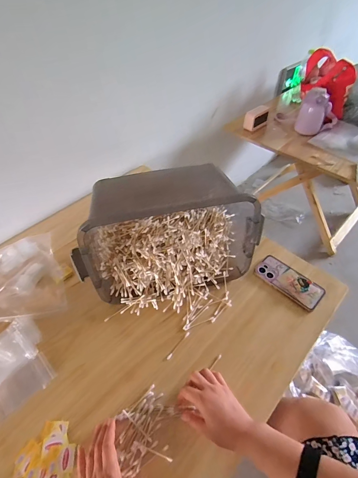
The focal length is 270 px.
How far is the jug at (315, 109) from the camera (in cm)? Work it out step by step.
Opposite edges: (314, 87), (314, 135)
True size ~ 20.7 cm
Apparent size = 135 - 87 = 48 px
Distance = focal length * true size / apparent size = 270 * 20.7 / 48 = 116.4 cm
